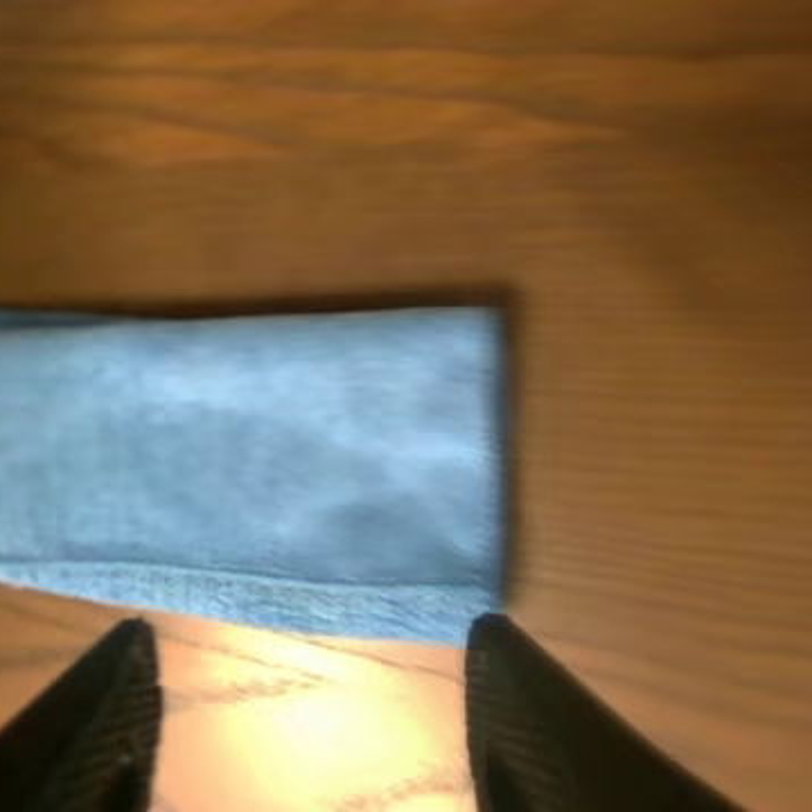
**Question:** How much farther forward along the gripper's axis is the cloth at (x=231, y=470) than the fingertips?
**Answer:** About 149 mm, forward only.

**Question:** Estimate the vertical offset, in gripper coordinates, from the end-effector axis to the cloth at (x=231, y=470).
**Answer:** The gripper should go 56 mm down.

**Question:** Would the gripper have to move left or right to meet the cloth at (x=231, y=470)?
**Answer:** My answer: left.

